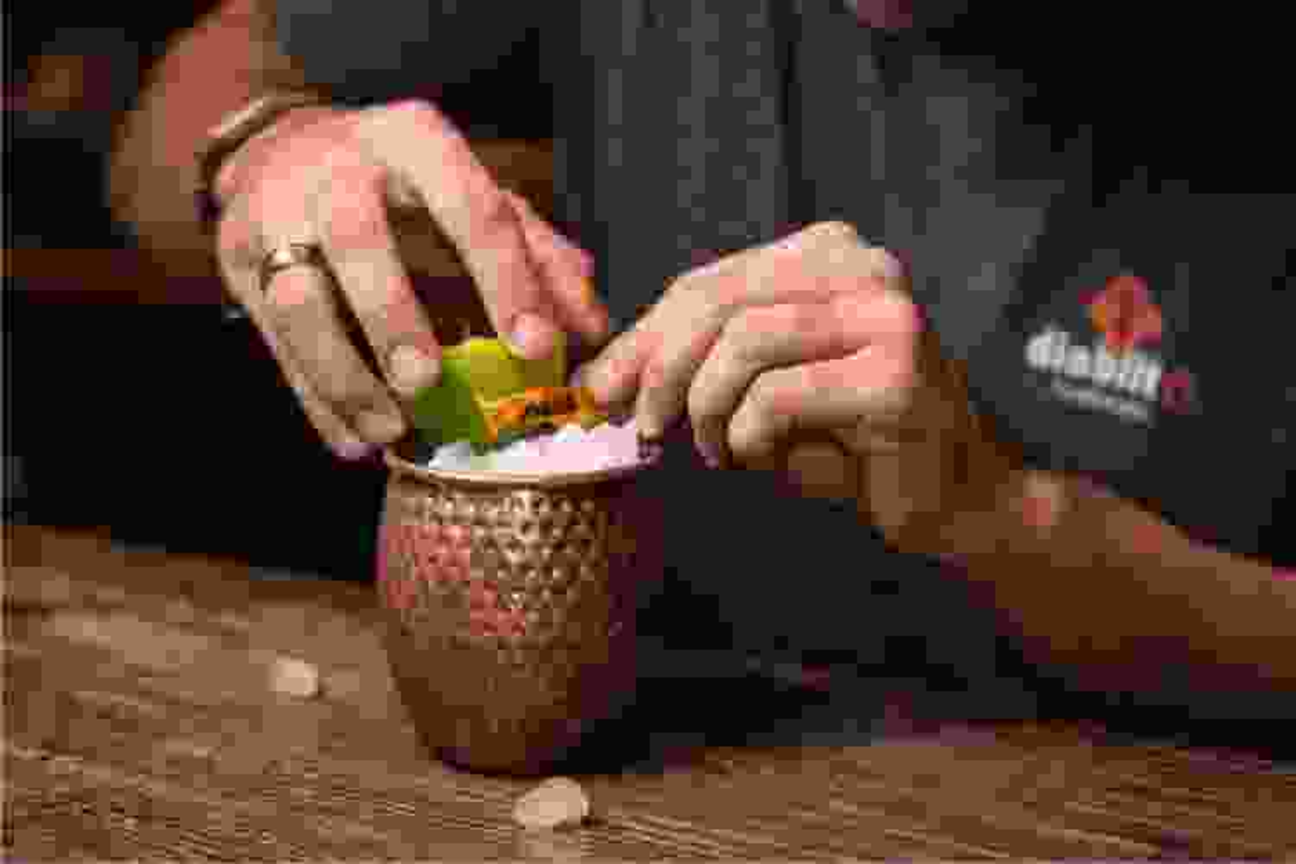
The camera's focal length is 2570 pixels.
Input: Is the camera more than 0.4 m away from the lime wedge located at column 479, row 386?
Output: Yes
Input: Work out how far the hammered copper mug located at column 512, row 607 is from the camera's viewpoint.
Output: 0.788 m
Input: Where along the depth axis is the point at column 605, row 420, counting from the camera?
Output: 0.838 m
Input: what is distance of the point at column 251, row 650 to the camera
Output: 0.924 m
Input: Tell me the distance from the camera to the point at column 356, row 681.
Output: 0.891 m
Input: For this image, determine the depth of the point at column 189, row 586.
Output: 1.002 m
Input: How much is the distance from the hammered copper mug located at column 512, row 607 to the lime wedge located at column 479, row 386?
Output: 0.079 m
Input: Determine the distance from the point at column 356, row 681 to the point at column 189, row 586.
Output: 0.138 m
